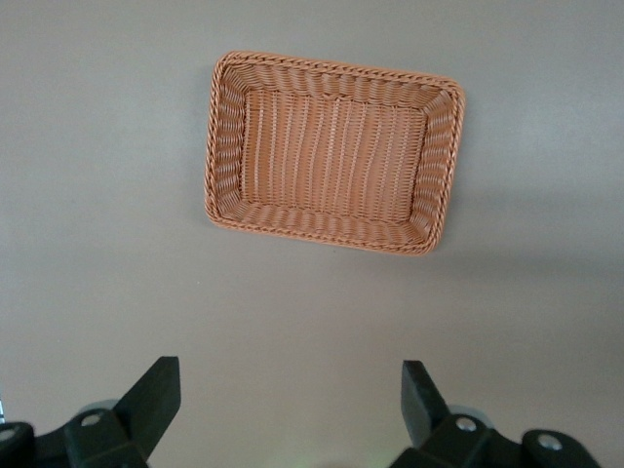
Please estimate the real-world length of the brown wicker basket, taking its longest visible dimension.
About 34.4 cm.
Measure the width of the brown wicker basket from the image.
About 24.5 cm.
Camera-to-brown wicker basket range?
About 57.8 cm.
